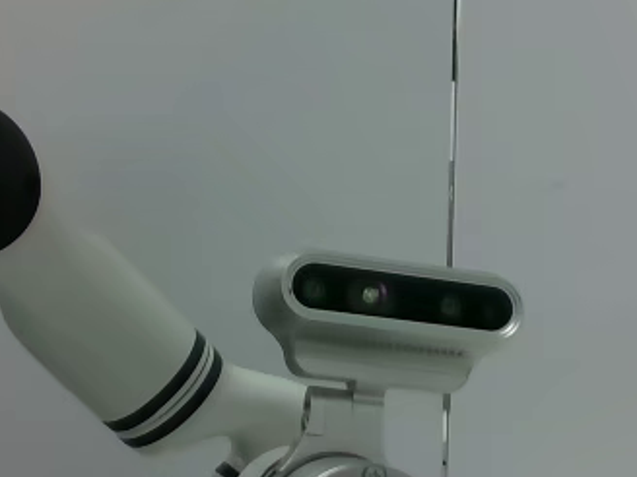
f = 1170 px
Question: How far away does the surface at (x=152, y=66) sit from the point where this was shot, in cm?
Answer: The surface at (x=152, y=66) sits about 82 centimetres away.

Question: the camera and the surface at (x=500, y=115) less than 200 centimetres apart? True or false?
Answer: True

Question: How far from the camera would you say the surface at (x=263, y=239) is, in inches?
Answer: Roughly 33 inches from the viewpoint.

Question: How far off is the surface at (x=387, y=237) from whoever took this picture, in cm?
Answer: Maybe 83 centimetres.

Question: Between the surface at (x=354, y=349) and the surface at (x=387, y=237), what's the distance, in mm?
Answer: Close to 353 millimetres.

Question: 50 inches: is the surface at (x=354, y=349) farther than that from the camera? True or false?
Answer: False

